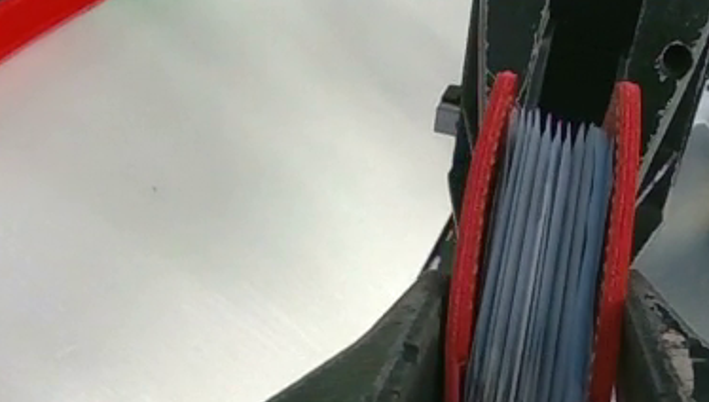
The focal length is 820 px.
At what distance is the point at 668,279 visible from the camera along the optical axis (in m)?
0.753

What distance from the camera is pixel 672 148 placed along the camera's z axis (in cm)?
19.8

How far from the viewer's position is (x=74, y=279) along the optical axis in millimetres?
466

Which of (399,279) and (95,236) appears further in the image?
(399,279)

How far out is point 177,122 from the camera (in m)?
0.529

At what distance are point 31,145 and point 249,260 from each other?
132 mm

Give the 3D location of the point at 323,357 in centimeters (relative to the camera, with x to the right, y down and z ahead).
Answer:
(-1.7, 9.7, 52.9)

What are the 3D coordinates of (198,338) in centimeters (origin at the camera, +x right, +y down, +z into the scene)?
(-8.3, 7.6, 49.1)

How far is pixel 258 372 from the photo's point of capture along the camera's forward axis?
502mm

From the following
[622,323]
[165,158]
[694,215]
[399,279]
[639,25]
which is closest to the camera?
[622,323]

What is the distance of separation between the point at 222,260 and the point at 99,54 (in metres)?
0.139

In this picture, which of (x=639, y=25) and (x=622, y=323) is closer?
(x=622, y=323)

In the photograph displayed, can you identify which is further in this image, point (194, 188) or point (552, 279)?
point (194, 188)

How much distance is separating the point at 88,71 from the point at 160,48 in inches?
1.90

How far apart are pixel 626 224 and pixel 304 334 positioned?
417 millimetres

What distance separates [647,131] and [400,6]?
505 mm

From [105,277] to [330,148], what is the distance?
0.176 m

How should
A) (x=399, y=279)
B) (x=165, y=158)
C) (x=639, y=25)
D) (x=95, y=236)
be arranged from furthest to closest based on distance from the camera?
(x=399, y=279) → (x=165, y=158) → (x=95, y=236) → (x=639, y=25)

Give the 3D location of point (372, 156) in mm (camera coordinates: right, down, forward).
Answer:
(15, -32, 606)

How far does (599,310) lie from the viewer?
120mm

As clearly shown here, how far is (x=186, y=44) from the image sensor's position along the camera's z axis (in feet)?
1.808

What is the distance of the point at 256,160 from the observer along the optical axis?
1.804 feet

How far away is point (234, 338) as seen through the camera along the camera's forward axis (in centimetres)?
50.1
